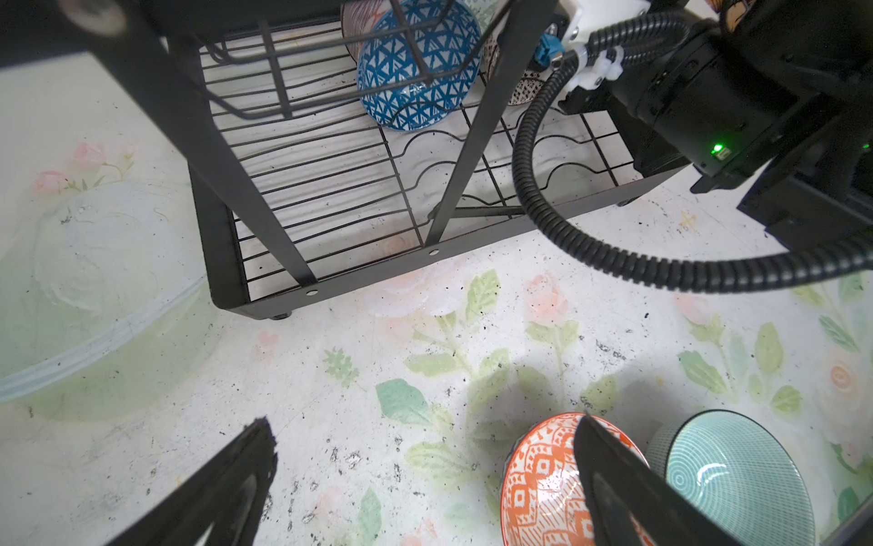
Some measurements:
- Euclidean distance to the orange-diamond ceramic bowl at <544, 510> from fingertips (inches): 8.8
- Euclidean distance to the dish rack at <334, 201> from fingertips (inches): 9.8
